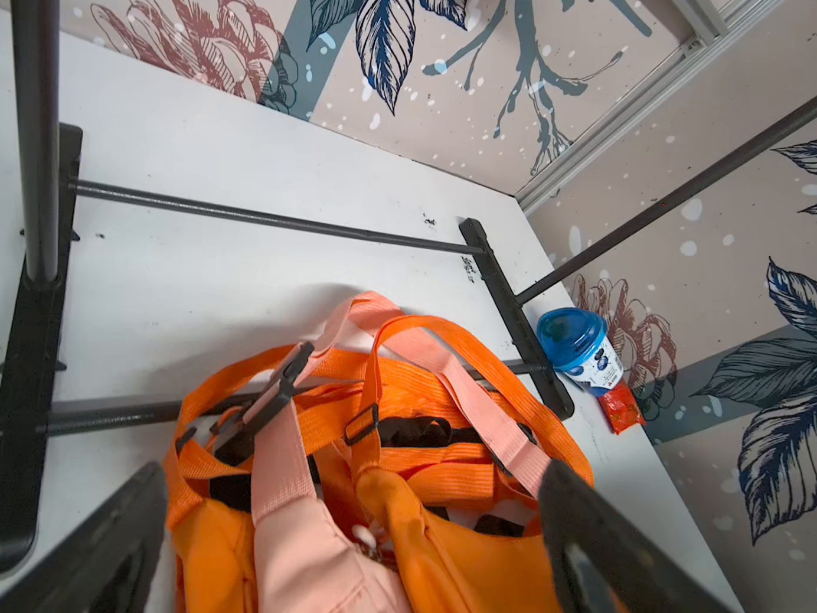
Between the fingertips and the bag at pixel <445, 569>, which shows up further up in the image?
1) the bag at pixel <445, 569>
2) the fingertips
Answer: 2
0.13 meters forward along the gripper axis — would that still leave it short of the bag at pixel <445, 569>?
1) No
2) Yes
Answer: 1
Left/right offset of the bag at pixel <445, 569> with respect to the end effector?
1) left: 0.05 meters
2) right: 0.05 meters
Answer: 2
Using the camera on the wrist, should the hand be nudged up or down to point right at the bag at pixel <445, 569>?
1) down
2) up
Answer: 1
